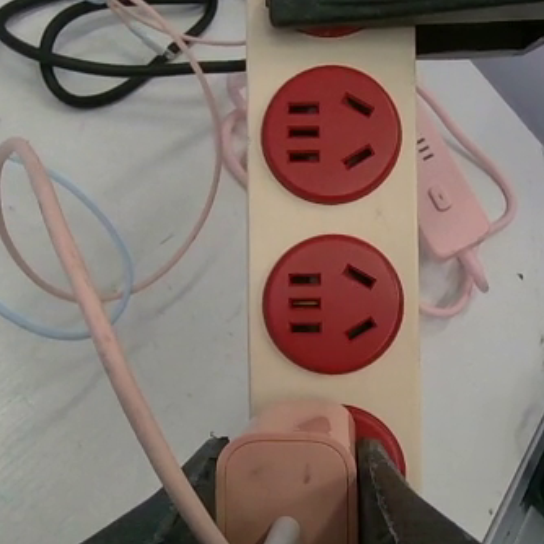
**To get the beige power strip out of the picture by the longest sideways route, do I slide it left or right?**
Left.

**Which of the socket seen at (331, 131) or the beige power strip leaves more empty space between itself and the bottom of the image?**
The socket.

